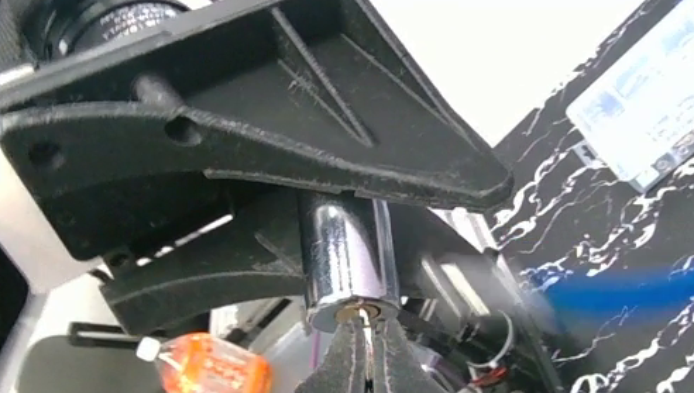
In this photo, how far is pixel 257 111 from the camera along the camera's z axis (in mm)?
162

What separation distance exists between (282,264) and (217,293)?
2.4 centimetres

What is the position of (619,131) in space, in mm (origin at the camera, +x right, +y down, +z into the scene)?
(272, -64, 601)

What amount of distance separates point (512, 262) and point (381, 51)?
538mm

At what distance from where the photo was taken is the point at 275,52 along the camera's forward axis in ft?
0.580

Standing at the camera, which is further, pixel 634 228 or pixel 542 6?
pixel 542 6

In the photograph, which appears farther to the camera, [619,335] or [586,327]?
[586,327]

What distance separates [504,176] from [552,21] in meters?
0.683

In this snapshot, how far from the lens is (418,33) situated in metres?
0.757

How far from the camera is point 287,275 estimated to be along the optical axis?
19.0cm

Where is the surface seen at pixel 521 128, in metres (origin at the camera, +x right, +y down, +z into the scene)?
(0.224, -0.086, 0.783)

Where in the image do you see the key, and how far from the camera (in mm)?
[366, 328], 132 mm

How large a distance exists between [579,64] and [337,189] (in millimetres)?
688

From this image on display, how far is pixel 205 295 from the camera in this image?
0.197m

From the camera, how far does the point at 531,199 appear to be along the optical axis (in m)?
0.700

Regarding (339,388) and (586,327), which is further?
(586,327)

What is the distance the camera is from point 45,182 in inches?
6.07

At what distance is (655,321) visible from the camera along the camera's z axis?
497mm
